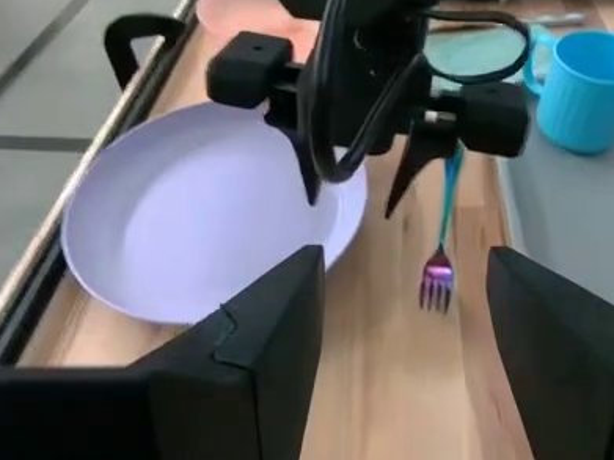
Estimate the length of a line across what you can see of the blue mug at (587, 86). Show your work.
Real size ≈ 11.7 cm
Endpoints: (584, 153), (590, 31)
Size in pixels = √((590 − 584)² + (153 − 31)²) = 122 px
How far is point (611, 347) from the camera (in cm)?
6.4
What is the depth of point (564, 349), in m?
0.073
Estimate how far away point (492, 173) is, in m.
0.485
